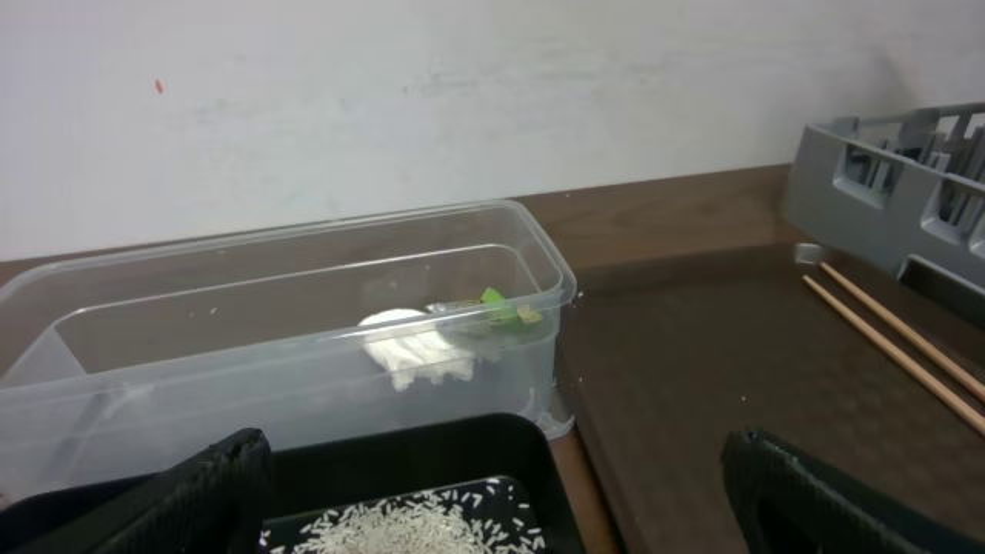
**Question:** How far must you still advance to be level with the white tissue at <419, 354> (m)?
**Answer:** 0.144m

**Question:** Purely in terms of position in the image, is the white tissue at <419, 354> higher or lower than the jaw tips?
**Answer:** higher

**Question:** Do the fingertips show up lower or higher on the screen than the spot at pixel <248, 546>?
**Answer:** higher

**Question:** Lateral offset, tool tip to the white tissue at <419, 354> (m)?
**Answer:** left: 0.039m

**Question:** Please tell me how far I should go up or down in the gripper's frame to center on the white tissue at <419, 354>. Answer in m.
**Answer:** down: 0.077m

